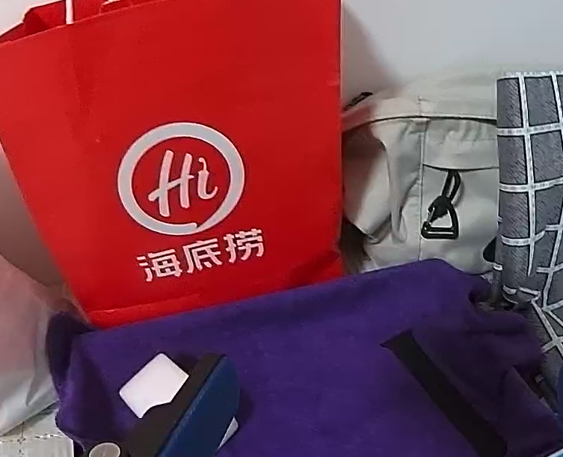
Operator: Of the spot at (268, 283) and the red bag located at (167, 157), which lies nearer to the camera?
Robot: Looks like the red bag located at (167, 157).
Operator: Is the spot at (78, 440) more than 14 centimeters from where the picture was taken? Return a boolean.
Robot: true
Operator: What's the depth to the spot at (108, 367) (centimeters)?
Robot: 35 centimeters, roughly.
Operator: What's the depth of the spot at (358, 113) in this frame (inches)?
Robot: 14 inches.
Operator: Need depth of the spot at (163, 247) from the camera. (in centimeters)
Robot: Looks like 33 centimeters.
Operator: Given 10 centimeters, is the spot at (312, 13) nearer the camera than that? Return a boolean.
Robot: false
